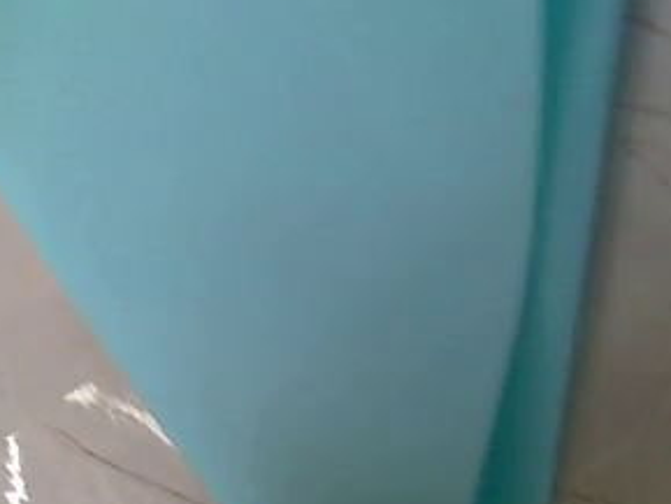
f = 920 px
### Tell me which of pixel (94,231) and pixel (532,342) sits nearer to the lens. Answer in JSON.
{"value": "pixel (532,342)"}

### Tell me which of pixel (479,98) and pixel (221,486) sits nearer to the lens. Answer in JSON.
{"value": "pixel (479,98)"}

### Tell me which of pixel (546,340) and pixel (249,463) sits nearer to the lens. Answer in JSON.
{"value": "pixel (546,340)"}

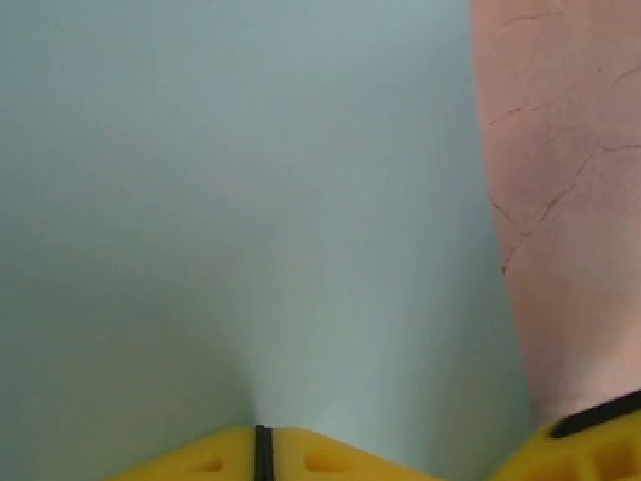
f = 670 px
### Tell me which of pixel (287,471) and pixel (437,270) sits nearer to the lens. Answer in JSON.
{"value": "pixel (287,471)"}

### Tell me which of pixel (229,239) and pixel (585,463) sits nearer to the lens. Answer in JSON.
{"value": "pixel (229,239)"}

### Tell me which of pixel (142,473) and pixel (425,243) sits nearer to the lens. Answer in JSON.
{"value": "pixel (142,473)"}

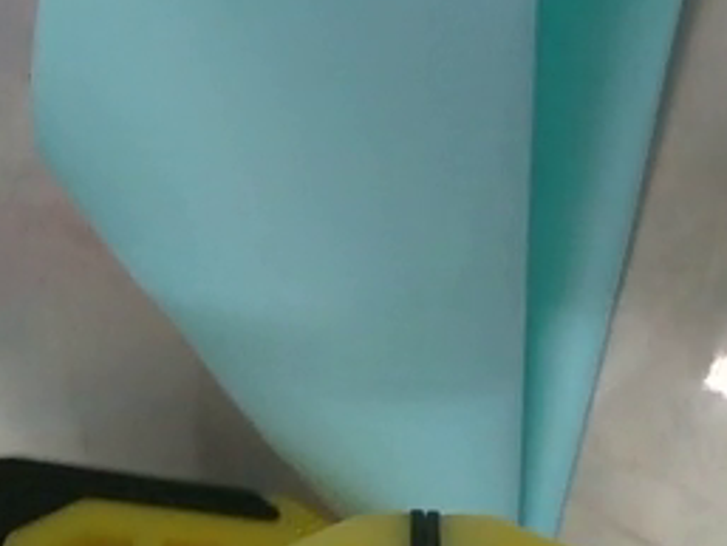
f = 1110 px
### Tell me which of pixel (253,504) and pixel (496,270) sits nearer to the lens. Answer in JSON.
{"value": "pixel (496,270)"}

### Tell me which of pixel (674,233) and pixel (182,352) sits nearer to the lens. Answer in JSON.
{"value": "pixel (674,233)"}

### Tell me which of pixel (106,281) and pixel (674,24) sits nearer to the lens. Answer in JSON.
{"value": "pixel (674,24)"}

